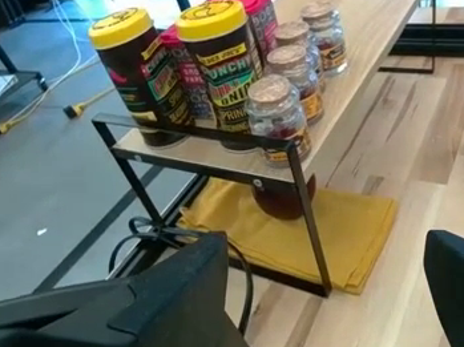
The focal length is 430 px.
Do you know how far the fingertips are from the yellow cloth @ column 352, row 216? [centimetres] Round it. 36 centimetres.
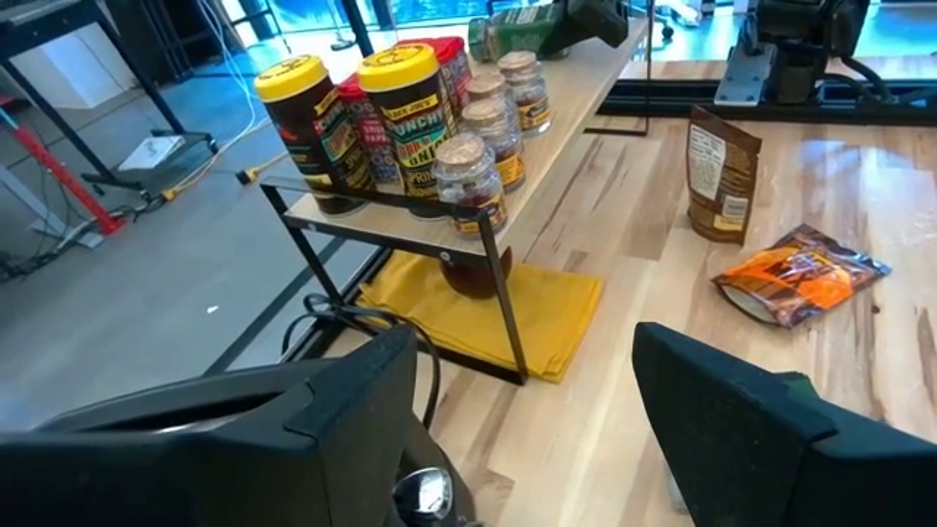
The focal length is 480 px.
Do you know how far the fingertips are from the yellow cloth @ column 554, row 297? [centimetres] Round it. 35 centimetres.
